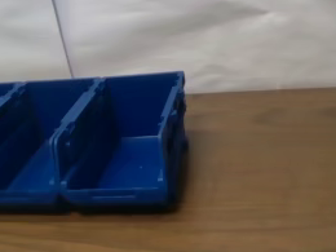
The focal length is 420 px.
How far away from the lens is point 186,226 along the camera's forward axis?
1.212 feet

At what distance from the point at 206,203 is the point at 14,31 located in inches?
15.11

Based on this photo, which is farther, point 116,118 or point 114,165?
point 116,118

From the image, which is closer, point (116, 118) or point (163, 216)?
point (163, 216)

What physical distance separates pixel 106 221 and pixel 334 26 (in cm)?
37.2

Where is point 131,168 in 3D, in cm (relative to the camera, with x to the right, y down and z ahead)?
(-3.9, 4.6, 45.6)

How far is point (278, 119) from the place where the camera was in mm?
523

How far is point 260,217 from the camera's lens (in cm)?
36.7

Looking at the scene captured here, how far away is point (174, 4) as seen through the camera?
1.792 ft

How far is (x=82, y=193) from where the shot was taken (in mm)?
374

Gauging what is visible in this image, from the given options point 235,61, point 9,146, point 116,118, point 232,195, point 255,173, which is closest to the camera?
point 232,195

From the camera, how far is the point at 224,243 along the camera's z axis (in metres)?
0.34

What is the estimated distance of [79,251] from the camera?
361mm

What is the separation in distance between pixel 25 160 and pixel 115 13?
8.77 inches

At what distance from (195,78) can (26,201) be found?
0.30m

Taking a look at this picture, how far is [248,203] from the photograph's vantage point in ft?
1.27

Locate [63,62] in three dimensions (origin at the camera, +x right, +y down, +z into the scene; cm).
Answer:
(-14.6, -8.9, 61.5)
